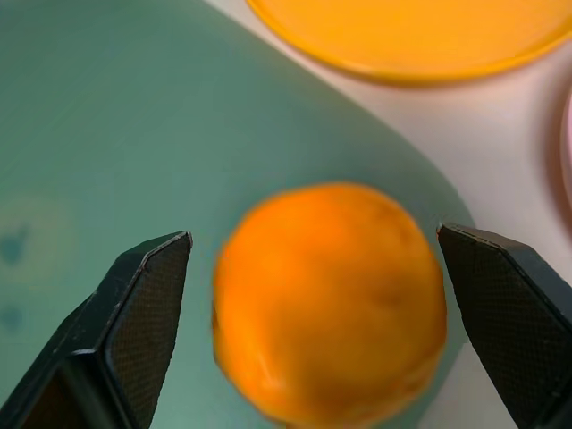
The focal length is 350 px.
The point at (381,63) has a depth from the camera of 18.1cm.
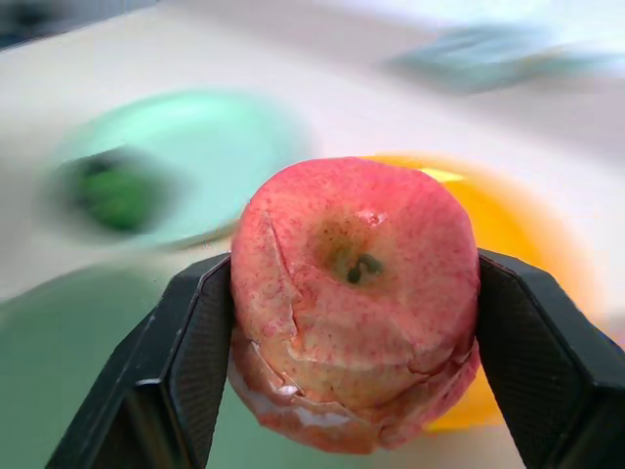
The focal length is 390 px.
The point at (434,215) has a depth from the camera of 8.9cm.
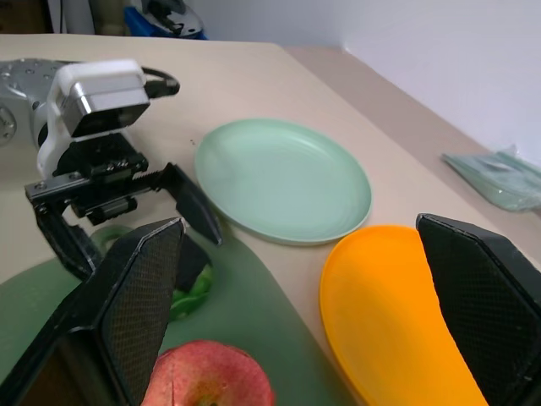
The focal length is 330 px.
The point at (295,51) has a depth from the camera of 71.7cm.
